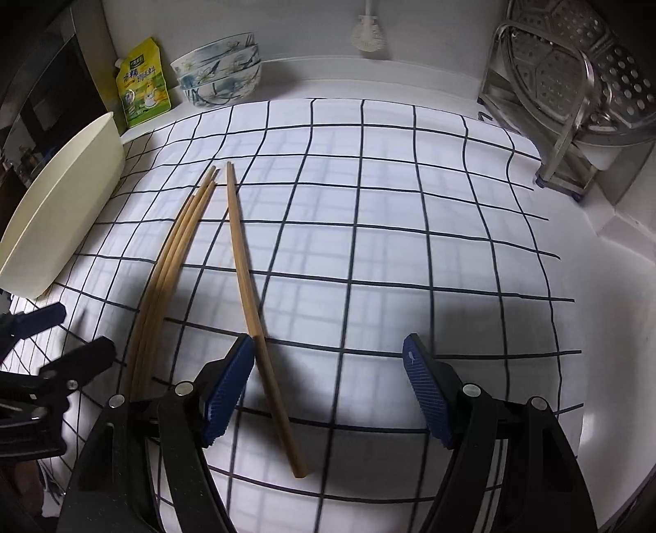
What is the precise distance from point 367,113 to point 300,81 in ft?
0.709

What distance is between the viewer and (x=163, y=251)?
156 millimetres

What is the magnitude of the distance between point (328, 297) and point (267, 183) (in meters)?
0.106

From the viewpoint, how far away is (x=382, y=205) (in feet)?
0.541

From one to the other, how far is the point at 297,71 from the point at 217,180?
0.266 m

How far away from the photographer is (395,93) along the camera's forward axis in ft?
0.892

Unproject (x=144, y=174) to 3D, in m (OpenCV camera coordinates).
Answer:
(-0.210, -0.119, 0.211)

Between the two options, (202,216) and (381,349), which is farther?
(202,216)

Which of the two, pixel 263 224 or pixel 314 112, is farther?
pixel 314 112

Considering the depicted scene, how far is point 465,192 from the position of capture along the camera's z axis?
169mm

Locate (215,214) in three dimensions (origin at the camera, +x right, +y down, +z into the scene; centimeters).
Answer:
(-8.5, -4.9, 17.0)

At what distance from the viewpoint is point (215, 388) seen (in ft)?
0.241

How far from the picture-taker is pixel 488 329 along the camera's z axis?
0.120 meters

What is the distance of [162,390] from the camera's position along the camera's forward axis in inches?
4.43

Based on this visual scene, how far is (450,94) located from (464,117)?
0.191 meters

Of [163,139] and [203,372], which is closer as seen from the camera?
[203,372]

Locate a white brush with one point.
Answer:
(369,32)

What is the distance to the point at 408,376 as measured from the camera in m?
0.107
